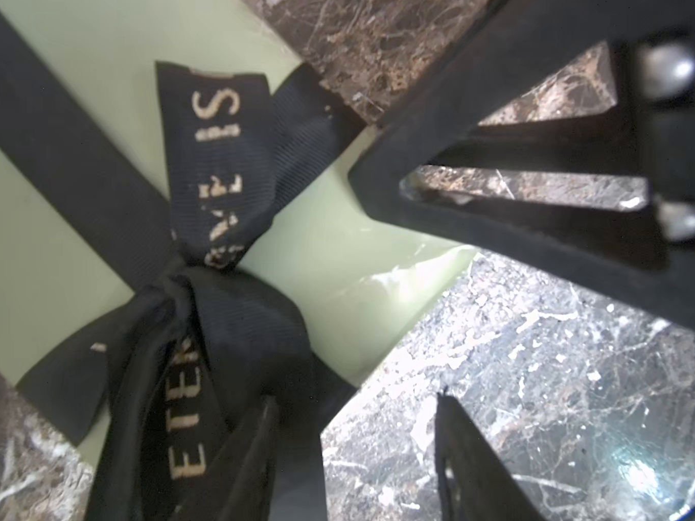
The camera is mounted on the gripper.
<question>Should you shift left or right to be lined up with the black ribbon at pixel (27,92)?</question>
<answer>left</answer>
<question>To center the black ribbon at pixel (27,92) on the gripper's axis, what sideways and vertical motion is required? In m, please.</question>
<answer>left: 0.093, up: 0.075</answer>
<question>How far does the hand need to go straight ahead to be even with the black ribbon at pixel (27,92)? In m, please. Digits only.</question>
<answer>0.040</answer>
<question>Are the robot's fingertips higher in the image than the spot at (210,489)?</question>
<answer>yes</answer>
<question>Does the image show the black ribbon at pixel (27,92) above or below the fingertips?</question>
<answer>above</answer>
